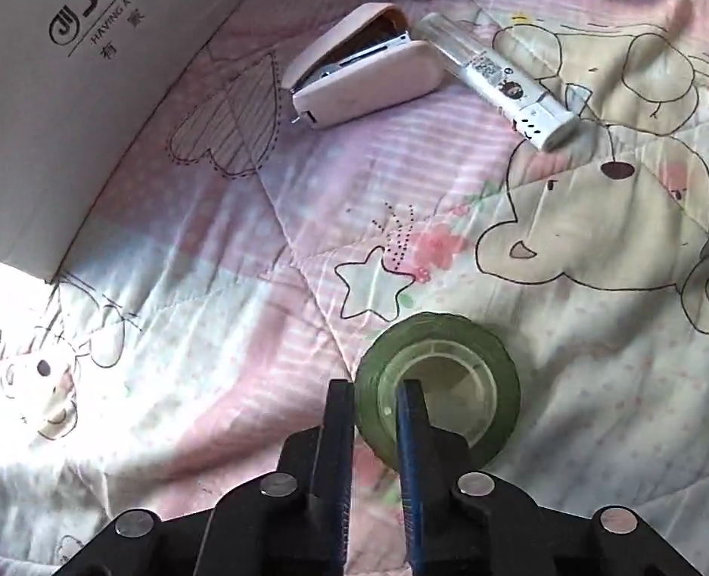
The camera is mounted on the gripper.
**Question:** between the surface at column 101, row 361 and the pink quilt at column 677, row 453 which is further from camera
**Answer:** the surface at column 101, row 361

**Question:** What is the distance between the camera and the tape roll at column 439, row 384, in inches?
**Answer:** about 4.9 in

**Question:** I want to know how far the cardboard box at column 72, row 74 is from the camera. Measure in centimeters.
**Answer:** about 16.6 cm

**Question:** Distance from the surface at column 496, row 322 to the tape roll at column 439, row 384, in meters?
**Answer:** about 0.029 m

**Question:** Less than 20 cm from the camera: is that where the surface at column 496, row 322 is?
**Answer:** yes

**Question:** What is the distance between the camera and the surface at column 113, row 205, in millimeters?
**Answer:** about 206 mm

